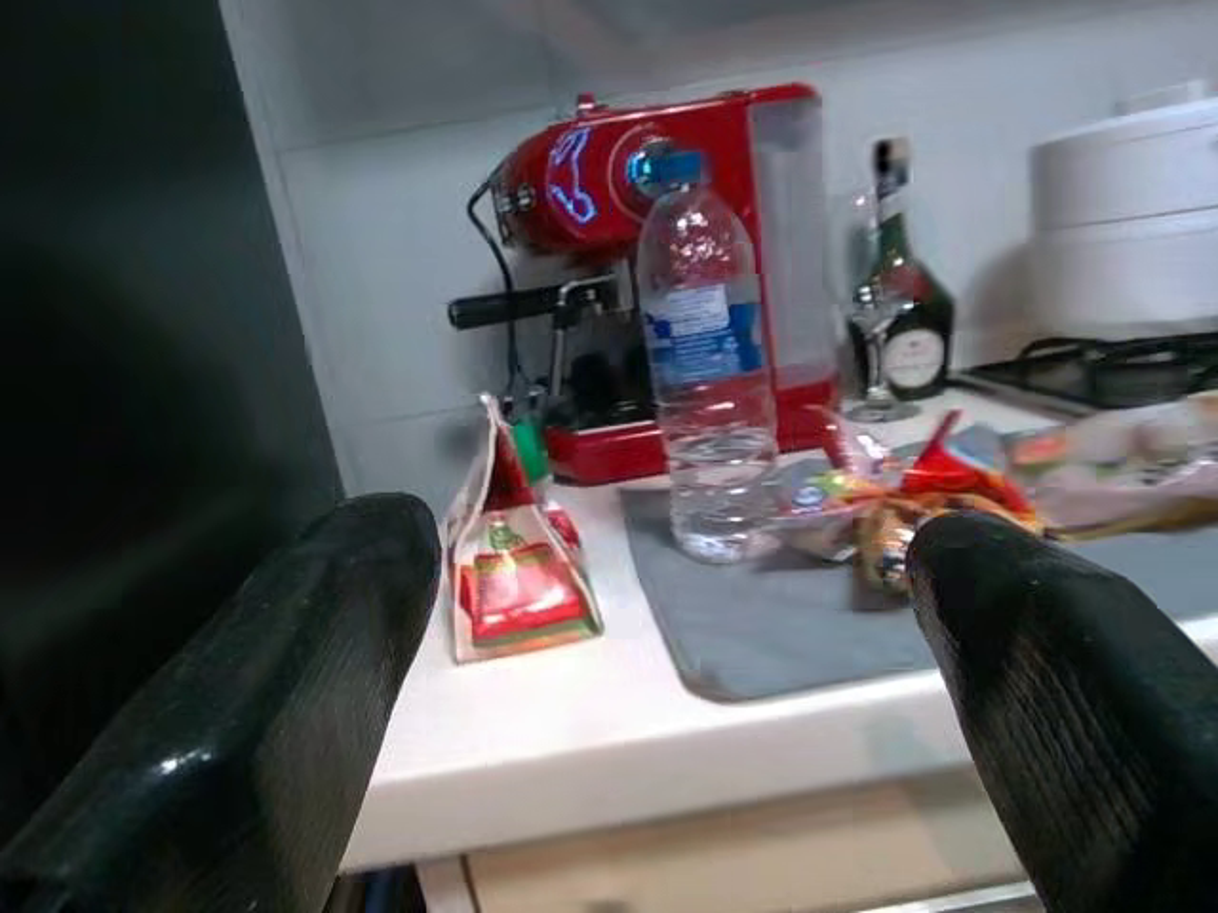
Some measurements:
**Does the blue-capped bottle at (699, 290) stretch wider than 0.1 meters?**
No.

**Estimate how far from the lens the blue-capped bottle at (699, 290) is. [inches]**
About 15.2 inches.

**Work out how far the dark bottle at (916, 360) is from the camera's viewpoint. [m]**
About 0.719 meters.

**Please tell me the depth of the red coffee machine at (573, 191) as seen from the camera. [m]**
About 0.570 meters.

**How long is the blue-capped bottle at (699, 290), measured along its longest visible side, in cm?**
About 21.2 centimeters.

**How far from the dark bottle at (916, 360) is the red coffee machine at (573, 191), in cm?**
About 36.2 centimeters.

